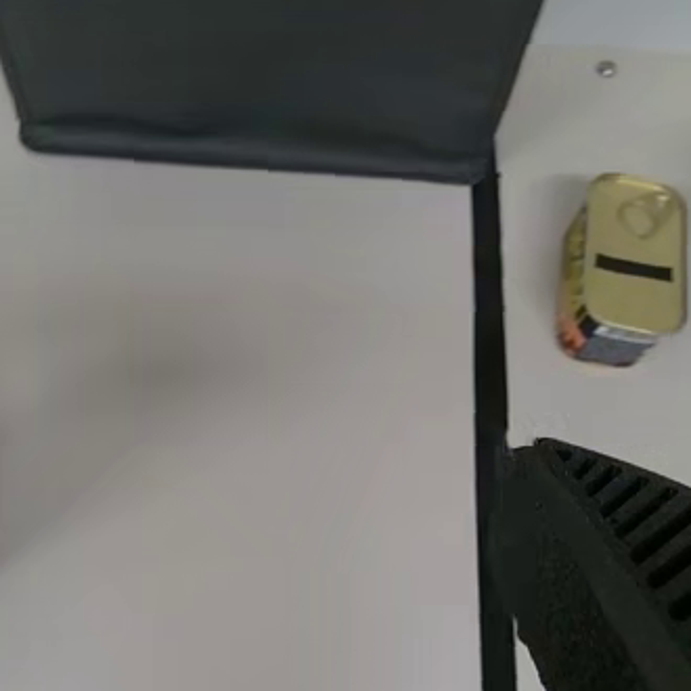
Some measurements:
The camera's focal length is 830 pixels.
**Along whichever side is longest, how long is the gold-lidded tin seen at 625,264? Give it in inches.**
4.3 inches.

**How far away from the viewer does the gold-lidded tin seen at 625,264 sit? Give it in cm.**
Estimated at 44.4 centimeters.

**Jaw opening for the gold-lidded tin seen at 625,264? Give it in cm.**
roughly 6.3 centimeters

